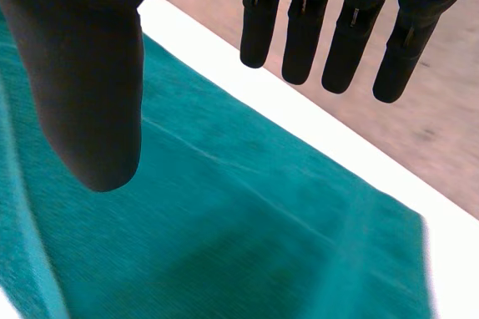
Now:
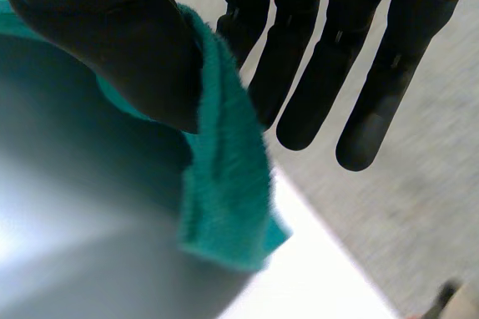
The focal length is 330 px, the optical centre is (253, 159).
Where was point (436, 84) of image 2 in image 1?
out of view
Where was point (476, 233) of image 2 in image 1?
out of view
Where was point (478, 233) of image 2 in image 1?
out of view
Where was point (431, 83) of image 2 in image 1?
out of view
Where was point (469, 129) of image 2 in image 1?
out of view
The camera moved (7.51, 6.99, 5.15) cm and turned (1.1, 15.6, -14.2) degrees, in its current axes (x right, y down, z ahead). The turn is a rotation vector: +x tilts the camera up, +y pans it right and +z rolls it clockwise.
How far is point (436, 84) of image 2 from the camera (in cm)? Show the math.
Match in image 1: out of view, so can't triangulate
Depth ≈ 45.4 cm
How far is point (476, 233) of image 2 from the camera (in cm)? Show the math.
Match in image 1: out of view, so can't triangulate
Depth ≈ 44.4 cm
